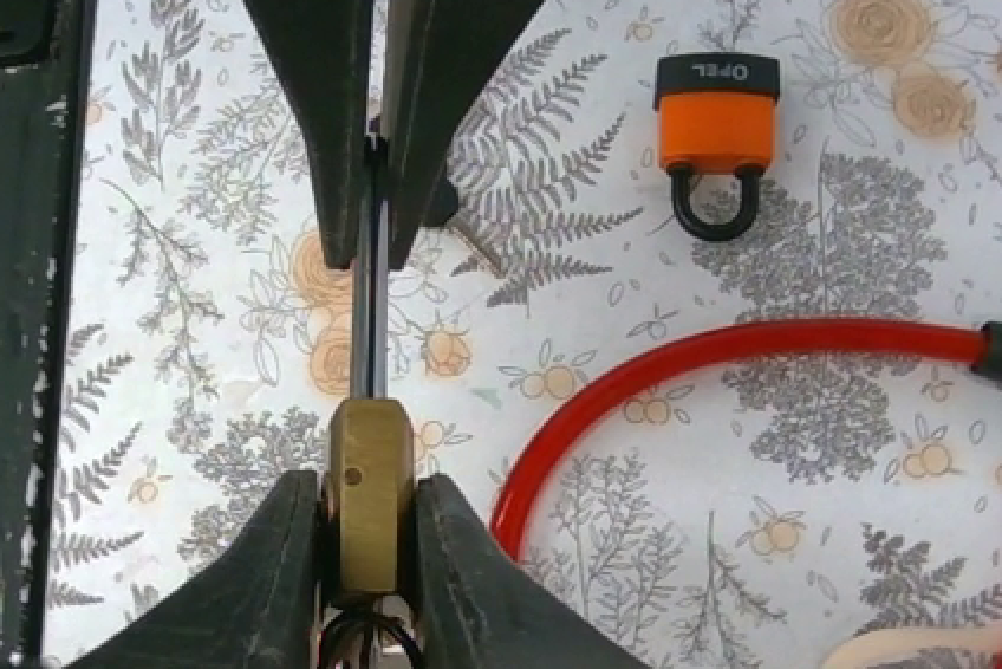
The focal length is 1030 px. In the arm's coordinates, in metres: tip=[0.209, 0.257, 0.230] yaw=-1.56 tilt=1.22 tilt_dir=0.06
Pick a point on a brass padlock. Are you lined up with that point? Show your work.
Brass padlock: pixel (374, 495)
Going straight down, the gripper lands at: (368, 498)
Error right in the image ≈ 0.004 m
Error up in the image ≈ -0.004 m
Image right, in the arm's axes = (cos(yaw), sin(yaw)) = (cos(-1.56), sin(-1.56)) = (0.011, -1.000)
Image up, in the arm's axes = (-sin(yaw), cos(yaw)) = (1.000, 0.011)
Move = error right * image right + error up * image up = 0.004 * (0.011, -1.000) + (-0.004) * (1.000, 0.011) = (-0.004, -0.004) m
Target = tip + move = (0.209, 0.257) + (-0.004, -0.004) = (0.205, 0.253) m
Distance to move = sqrt((-0.004)^2 + (-0.004)^2) = 0.006 m
Lined up (within 0.02 m)? 0.006 < 0.02, so yes
